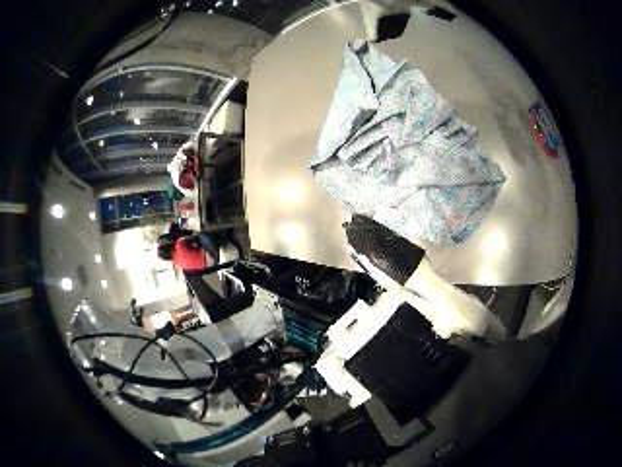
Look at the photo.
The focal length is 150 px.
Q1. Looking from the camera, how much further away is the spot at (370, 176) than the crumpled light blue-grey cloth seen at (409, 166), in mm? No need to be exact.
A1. 55 mm.

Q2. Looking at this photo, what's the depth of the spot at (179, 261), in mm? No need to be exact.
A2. 1410 mm.

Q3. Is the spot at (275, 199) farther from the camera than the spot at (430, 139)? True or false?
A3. True.

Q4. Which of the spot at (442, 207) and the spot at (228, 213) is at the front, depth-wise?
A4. The spot at (442, 207).

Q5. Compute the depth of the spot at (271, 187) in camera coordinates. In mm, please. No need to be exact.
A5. 421 mm.

